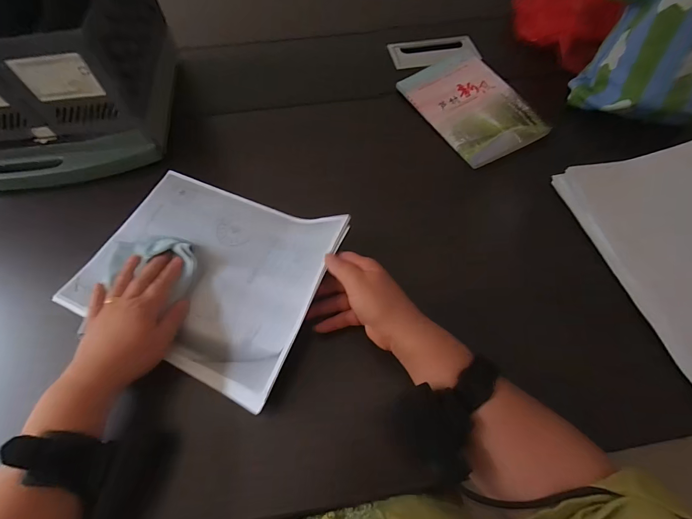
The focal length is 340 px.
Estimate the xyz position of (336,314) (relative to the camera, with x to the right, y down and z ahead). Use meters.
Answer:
(-0.010, 0.061, 0.379)

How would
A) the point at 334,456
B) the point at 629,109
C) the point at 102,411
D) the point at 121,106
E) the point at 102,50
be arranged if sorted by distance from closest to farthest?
the point at 102,411
the point at 334,456
the point at 102,50
the point at 121,106
the point at 629,109

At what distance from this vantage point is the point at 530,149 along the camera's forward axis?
500mm

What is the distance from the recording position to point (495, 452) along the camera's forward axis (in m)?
0.269

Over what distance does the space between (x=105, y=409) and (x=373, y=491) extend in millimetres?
256

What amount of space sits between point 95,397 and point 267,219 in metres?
0.254

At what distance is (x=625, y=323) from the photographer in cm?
39.7

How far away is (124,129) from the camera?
0.453 meters

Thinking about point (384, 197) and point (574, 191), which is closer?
point (574, 191)

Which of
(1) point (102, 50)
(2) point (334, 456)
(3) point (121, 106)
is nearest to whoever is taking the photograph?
(2) point (334, 456)

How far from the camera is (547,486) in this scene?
0.827 feet

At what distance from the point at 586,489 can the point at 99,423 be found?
389mm

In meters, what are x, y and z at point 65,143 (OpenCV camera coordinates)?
(-0.383, -0.158, 0.464)

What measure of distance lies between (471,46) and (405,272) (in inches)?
17.71

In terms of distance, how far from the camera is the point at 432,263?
1.753 feet

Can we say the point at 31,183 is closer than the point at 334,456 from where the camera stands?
No

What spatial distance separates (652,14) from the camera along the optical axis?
45.0 centimetres

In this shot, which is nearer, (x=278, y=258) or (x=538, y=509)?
(x=538, y=509)

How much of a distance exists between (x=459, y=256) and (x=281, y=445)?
1.153ft

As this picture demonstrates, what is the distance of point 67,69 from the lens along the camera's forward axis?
382 millimetres

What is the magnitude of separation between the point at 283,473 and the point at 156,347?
17.9 centimetres

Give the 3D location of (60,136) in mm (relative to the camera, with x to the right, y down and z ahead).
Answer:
(-381, -165, 453)

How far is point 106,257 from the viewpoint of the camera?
0.417 m
